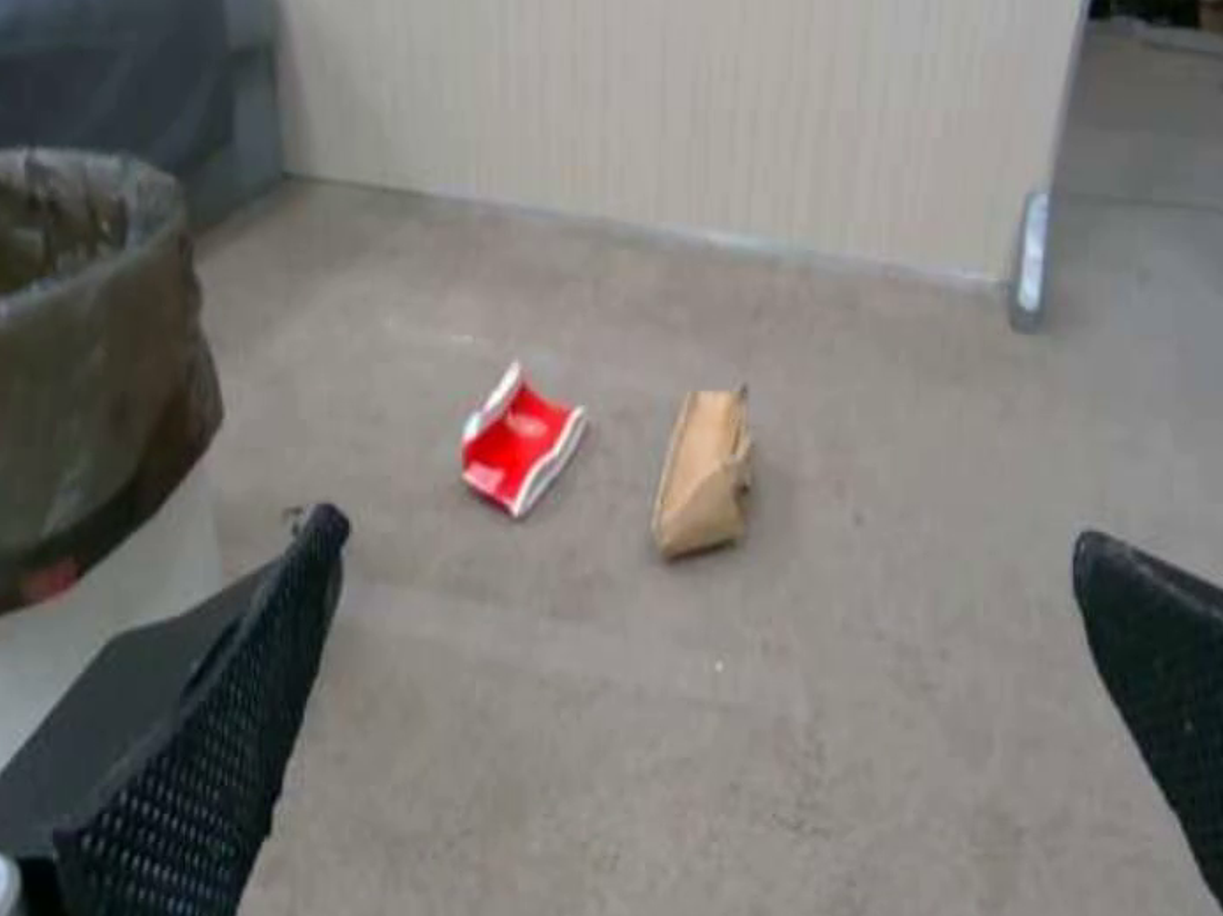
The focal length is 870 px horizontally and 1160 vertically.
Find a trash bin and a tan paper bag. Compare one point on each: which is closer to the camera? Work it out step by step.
Trash bin: at (13, 404), depth ≈ 44.0 cm
Tan paper bag: at (707, 471), depth ≈ 78.5 cm
Comparison: 44.0 < 78.5
Answer: trash bin
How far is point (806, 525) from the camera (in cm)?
84.2
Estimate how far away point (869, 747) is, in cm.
63.8
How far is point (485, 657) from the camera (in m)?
0.691
